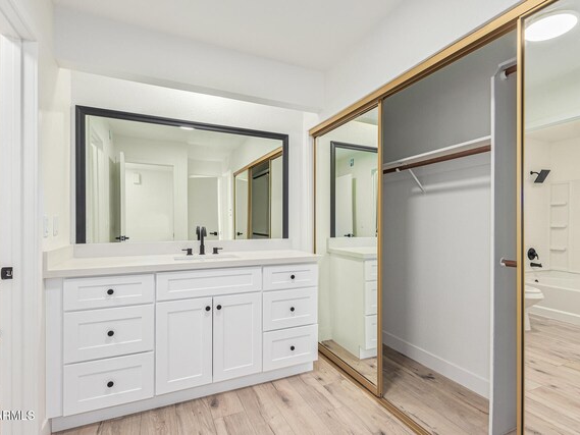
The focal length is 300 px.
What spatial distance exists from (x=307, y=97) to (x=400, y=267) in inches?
67.2

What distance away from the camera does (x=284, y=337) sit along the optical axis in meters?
2.24

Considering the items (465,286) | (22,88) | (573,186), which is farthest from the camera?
(465,286)

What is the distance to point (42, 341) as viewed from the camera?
1.56 meters

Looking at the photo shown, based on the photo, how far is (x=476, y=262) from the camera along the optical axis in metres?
2.09

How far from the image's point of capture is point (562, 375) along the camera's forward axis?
1.14m

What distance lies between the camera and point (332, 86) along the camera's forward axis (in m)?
2.56

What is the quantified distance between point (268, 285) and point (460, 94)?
1.97 metres

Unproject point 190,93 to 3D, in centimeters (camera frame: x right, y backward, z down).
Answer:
(-82, -248, -102)

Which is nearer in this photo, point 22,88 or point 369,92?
point 22,88

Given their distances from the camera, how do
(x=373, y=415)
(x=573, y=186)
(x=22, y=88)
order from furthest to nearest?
(x=373, y=415), (x=22, y=88), (x=573, y=186)

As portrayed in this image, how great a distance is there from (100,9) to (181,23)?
0.48 metres

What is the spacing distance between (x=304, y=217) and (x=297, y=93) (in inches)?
42.6

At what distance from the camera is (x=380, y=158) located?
206 cm

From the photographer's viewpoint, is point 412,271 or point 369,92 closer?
point 369,92

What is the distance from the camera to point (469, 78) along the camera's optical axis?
84.9 inches

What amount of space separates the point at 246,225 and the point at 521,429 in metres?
2.11

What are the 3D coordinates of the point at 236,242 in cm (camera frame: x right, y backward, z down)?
(-46, -263, 22)

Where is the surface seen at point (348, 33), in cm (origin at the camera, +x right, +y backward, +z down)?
(40, -211, -128)

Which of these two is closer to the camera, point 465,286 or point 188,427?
point 188,427

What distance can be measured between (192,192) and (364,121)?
1.48m

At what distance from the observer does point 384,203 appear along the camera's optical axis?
2.90 metres

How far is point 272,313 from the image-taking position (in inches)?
86.7
